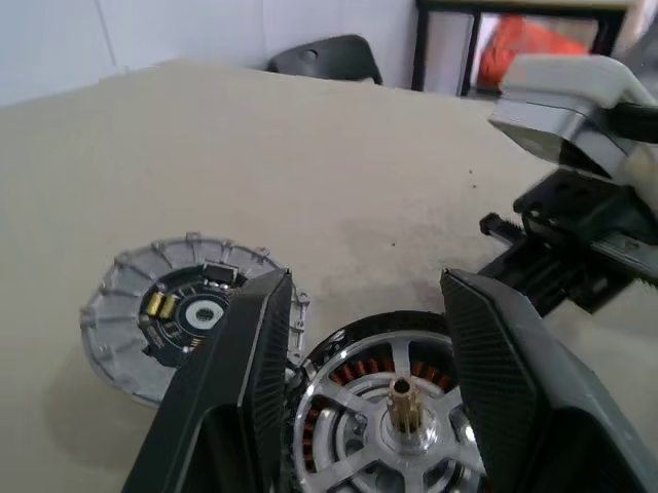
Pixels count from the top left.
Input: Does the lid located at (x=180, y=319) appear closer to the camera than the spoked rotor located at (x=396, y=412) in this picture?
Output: no
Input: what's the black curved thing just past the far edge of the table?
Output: It's the backrest of a chair.
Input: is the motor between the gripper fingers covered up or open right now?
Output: open, insides showing
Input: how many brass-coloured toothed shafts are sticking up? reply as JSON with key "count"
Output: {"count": 1}
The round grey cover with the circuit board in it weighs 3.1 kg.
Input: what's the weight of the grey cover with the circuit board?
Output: 3.1 kg
